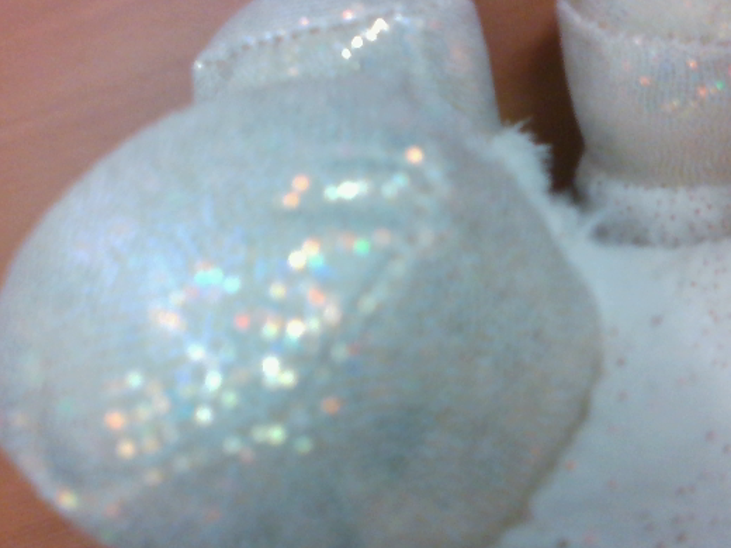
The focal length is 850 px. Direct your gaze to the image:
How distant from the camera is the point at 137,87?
130 mm

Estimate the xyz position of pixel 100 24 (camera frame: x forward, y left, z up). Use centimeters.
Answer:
(12.8, 4.0, 3.7)

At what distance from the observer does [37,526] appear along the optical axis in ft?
0.495

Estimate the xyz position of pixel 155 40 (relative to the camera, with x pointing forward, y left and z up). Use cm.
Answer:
(12.9, 3.2, 3.5)

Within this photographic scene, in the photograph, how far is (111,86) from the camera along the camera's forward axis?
13.0 cm

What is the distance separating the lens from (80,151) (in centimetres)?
13.2

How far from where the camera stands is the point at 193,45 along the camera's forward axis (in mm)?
129

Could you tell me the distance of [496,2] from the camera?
0.428 ft

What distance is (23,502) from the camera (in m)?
0.149

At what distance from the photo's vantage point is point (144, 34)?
0.129 m

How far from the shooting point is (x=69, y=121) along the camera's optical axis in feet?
0.432

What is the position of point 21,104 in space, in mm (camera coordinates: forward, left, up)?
(131, 52, 26)
